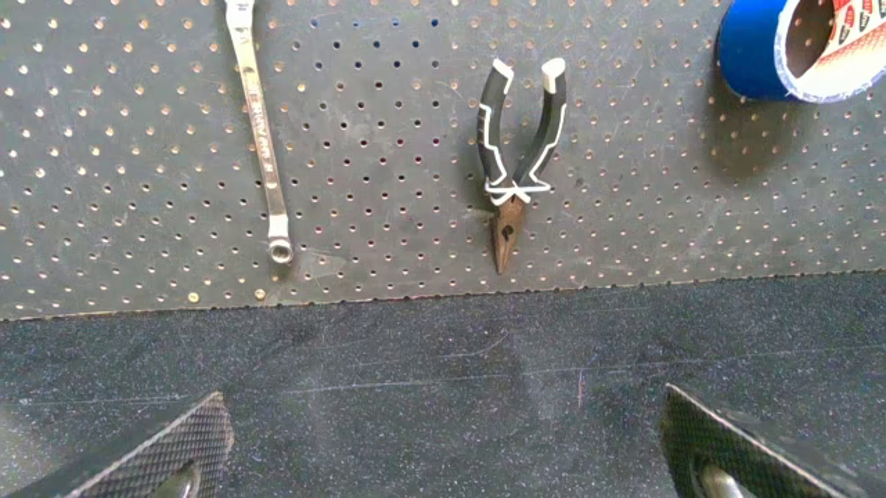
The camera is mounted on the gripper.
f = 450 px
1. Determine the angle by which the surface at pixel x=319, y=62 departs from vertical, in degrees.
6°
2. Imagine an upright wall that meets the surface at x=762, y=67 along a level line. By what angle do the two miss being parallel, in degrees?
28°
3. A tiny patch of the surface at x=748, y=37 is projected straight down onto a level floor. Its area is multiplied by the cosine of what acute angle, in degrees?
84°
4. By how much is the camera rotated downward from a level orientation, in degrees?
31°
